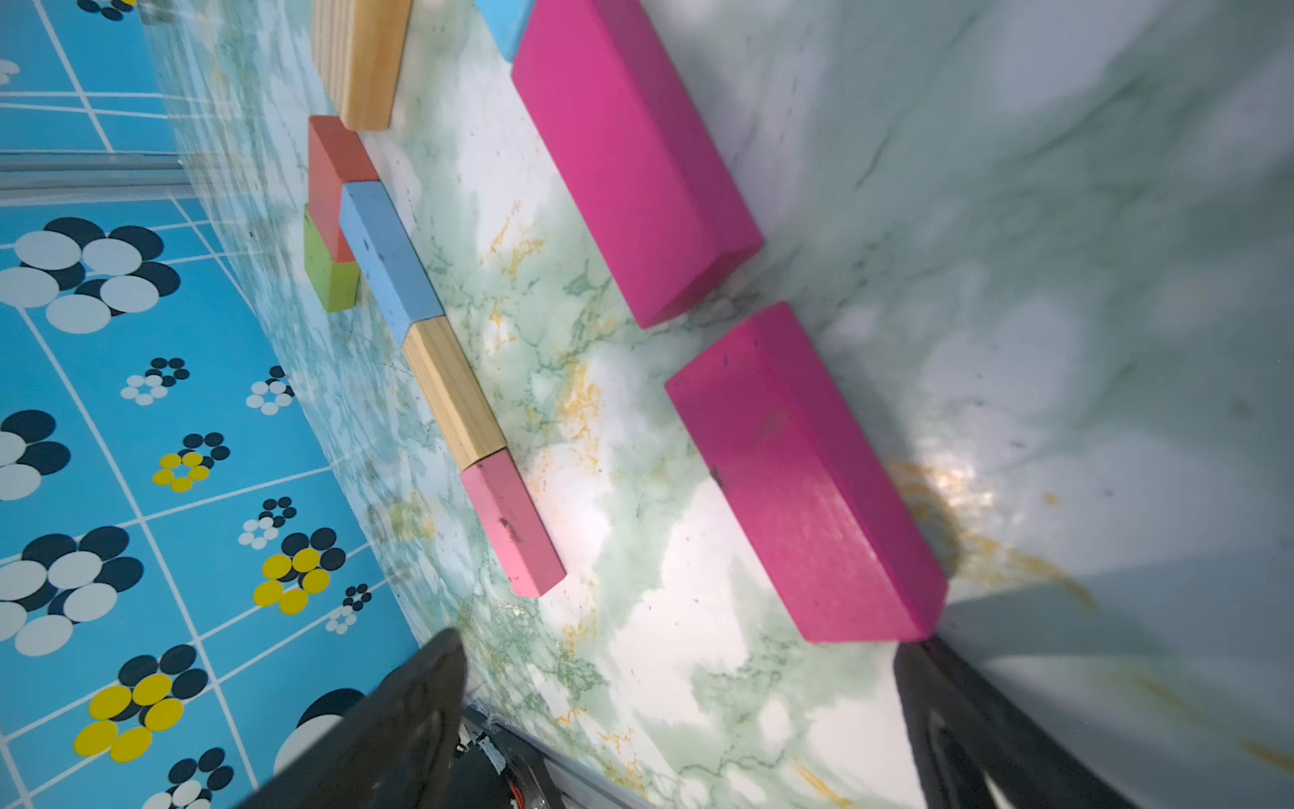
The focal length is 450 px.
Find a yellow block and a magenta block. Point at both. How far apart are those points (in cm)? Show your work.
Yellow block: at (447, 380), depth: about 18.8 cm
Magenta block: at (595, 77), depth: about 8.5 cm
Gap in the image plane: about 9.4 cm
Depth gap = 18.8 - 8.5 = 10.3 cm
Distance = sqrt(gap in the image plane^2 + depth gap^2) = sqrt(9.4^2 + 10.3^2) = 13.9 cm
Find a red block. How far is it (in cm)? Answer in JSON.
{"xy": [339, 158], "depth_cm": 18.9}
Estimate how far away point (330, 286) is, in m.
0.249
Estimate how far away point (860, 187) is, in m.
0.076
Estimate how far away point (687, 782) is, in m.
0.182
